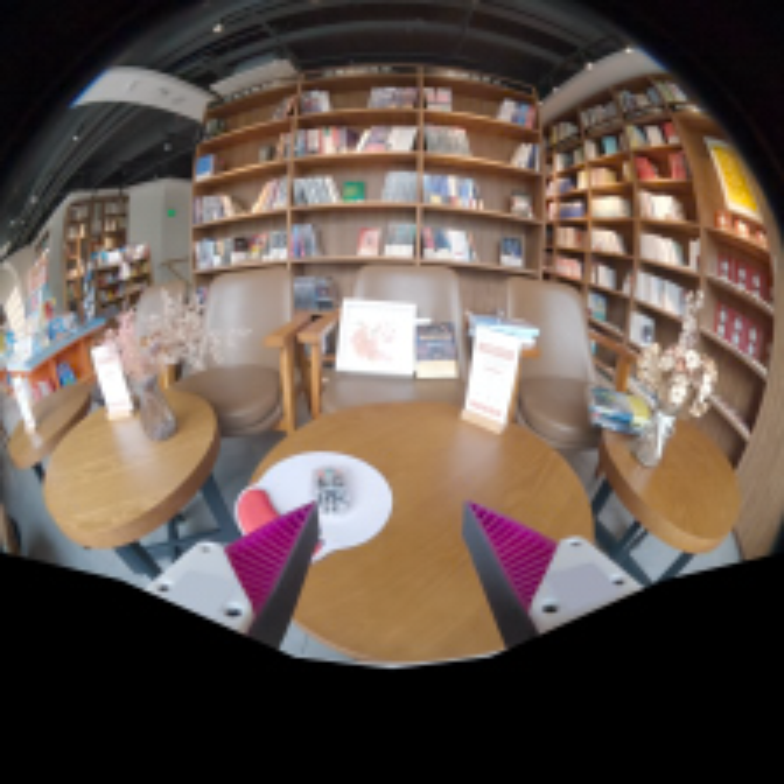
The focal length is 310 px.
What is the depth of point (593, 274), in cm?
255.3
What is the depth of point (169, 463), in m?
0.486
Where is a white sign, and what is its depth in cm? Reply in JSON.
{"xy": [372, 337], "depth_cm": 118.8}
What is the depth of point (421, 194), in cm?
172.3
